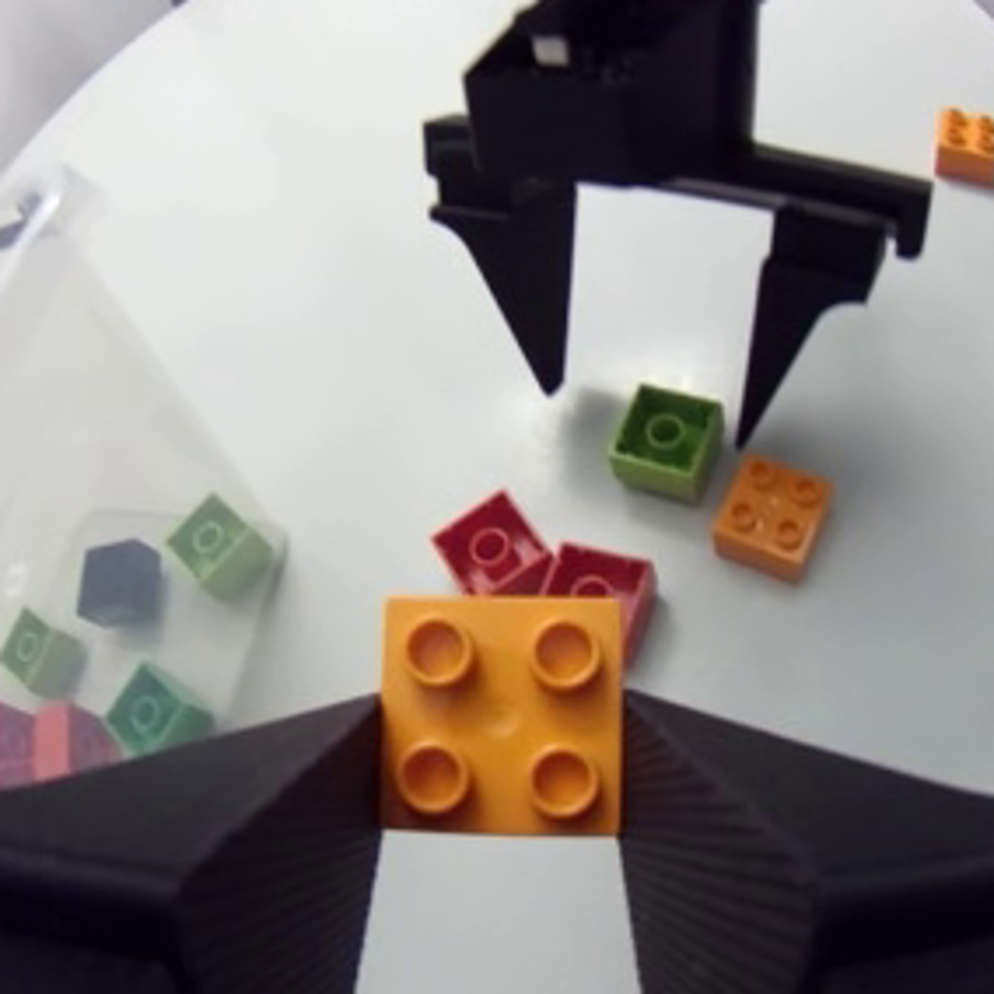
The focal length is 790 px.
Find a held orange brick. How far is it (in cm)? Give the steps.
Pixel: (502, 701)
Endpoints: (500, 596), (500, 834)
Size in the image = 834 - 596 = 238 px
Real size: about 3.0 cm
Distance = focal length * real size / size in the image = 790 * 3.0 / 238 = 10.0 cm
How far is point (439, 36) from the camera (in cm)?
49.0
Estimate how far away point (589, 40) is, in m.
0.168
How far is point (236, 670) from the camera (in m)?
0.288
